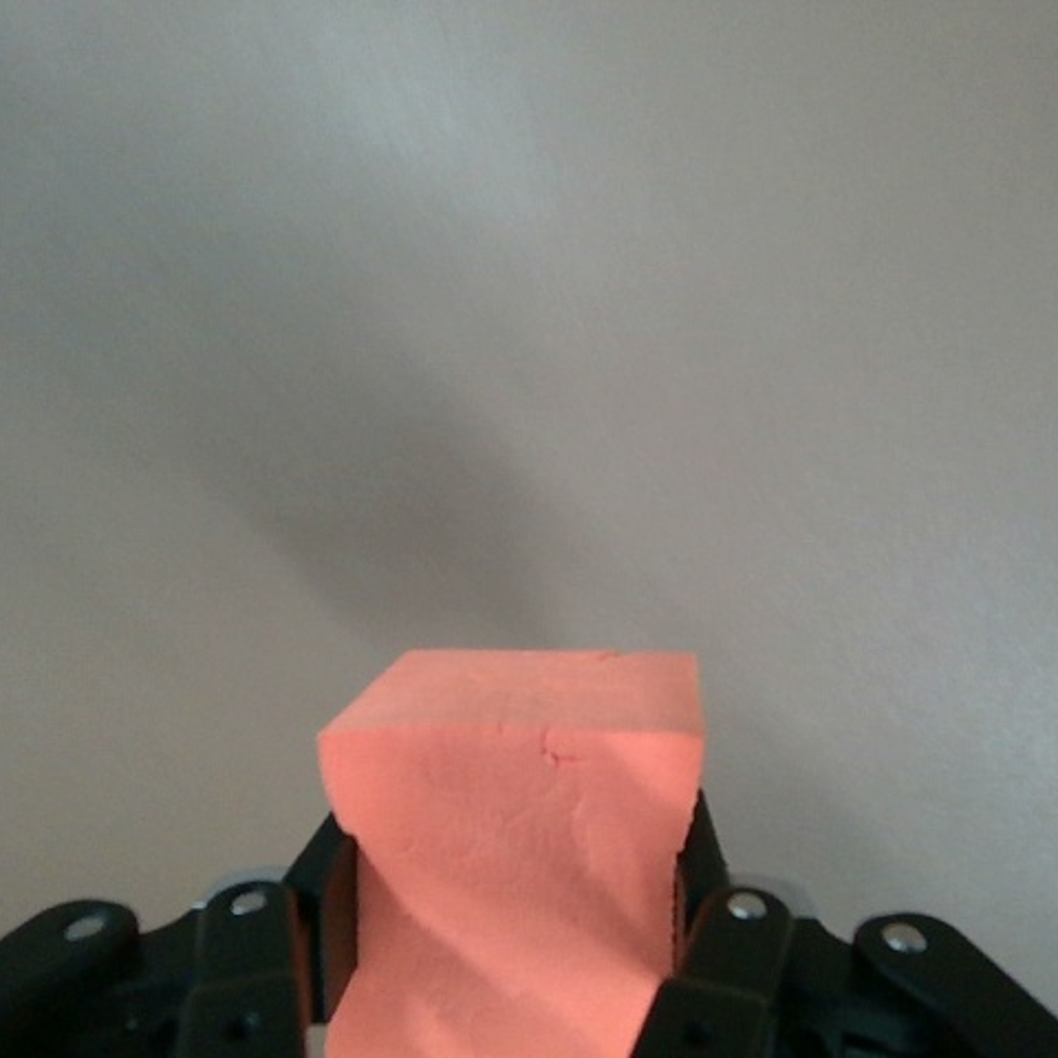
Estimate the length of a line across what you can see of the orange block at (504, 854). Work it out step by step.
Real span ≈ 4.7 cm
Edge pixels: (360, 854), (675, 854)
Span in the image = 675 - 360 = 315 px
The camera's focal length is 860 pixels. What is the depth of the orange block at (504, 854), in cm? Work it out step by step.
Distance = focal length × real span / span in the image = 860 × 4.7 / 315 = 12.8 cm
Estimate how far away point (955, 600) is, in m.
0.301
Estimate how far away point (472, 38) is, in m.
0.306
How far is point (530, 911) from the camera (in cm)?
12.5
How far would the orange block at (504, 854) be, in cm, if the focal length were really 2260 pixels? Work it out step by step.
Distance = focal length × real span / span in the image = 2260 × 4.7 / 315 = 33.7 cm
